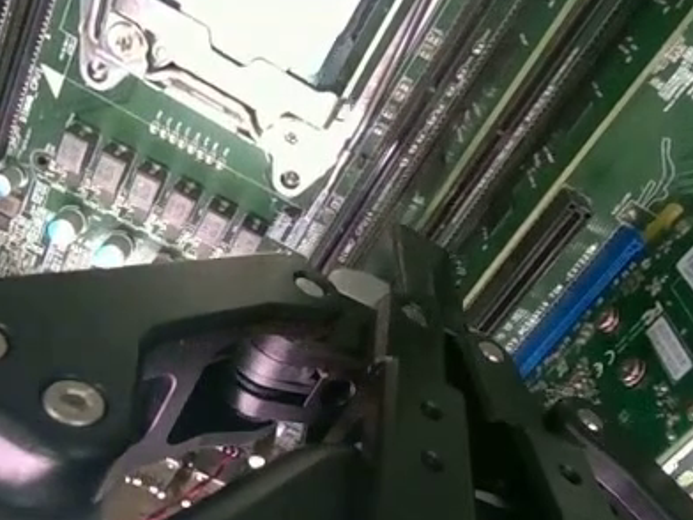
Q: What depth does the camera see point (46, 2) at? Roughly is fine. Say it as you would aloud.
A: Eighteen centimetres
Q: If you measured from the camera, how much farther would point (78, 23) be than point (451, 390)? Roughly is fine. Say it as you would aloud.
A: Seven centimetres
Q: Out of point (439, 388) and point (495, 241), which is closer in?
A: Point (439, 388)
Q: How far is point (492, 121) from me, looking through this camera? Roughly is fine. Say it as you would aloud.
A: Eighteen centimetres
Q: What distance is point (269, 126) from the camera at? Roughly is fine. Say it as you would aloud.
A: Eighteen centimetres
